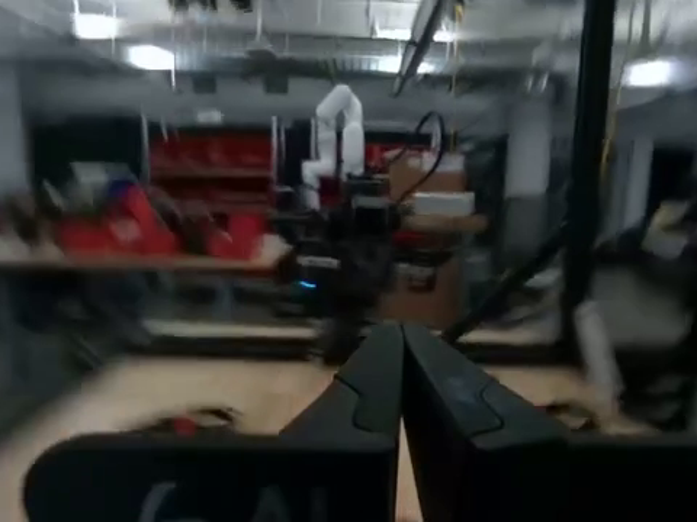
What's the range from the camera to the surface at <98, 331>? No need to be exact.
358 cm

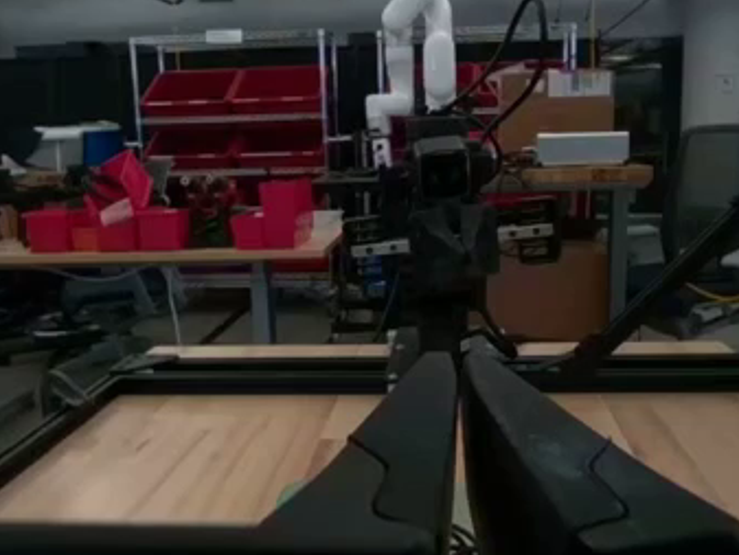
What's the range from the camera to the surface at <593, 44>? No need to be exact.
450 cm

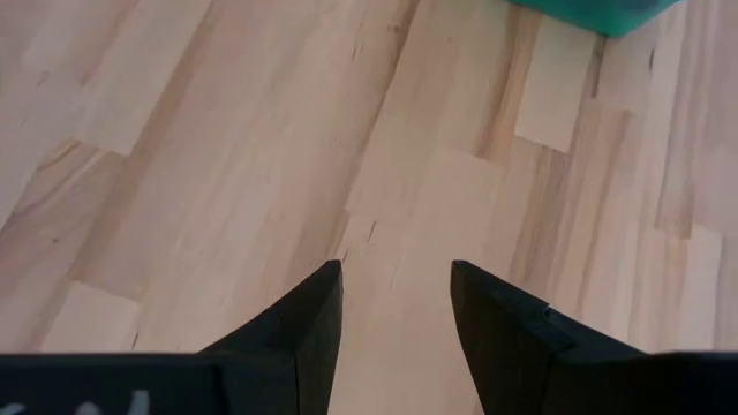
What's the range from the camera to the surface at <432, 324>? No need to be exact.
23 cm

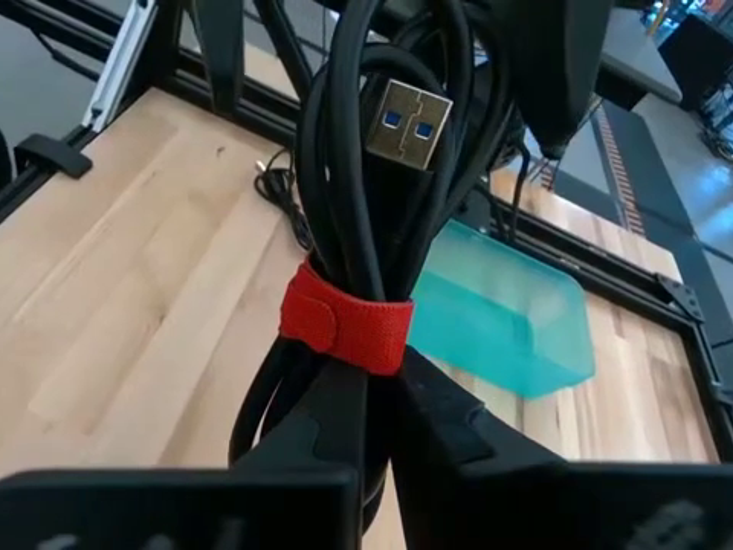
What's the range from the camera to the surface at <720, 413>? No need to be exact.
58 cm

